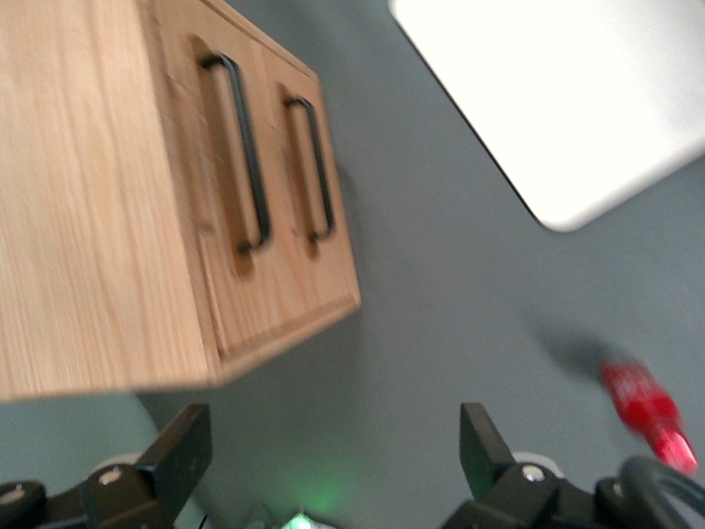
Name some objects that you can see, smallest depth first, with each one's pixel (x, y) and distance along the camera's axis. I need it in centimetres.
wooden cabinet: [172, 215]; 29.2 cm
red bottle: [639, 401]; 45.4 cm
silver laptop: [583, 106]; 50.1 cm

